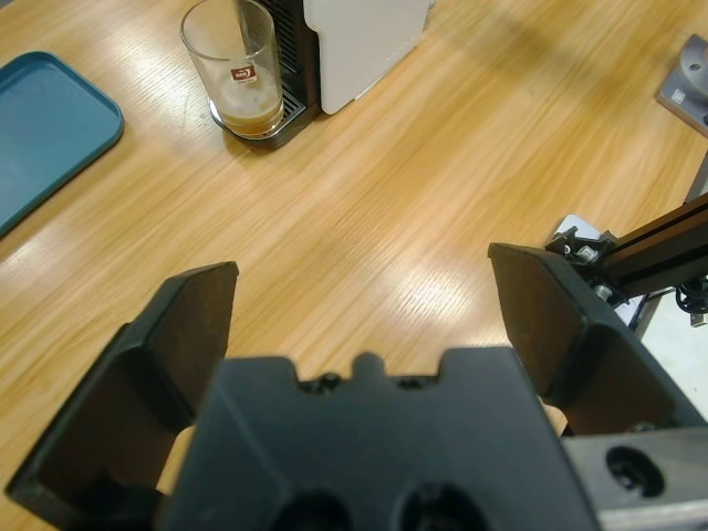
Find the distance between the surface at 52,241 and the little light-brown coffee at 251,112. Report lengths in millimetres. Answer in JSON.
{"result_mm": 223}
Can you tell how far the surface at 52,241 is from the camera in millimetres? Answer in JSON.
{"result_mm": 303}
Need the closer of the surface at 623,157 and the little light-brown coffee at 251,112 to the camera. Answer in JSON.
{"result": "little light-brown coffee at 251,112"}
I'd like to know the distance between the surface at 77,105 and the surface at 363,184. Report lengths in millimetres. Answer in JSON.
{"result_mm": 315}
Please give distance of the surface at 51,138 from the surface at 623,157. Report lengths in millimetres. Answer in JSON.
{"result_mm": 648}
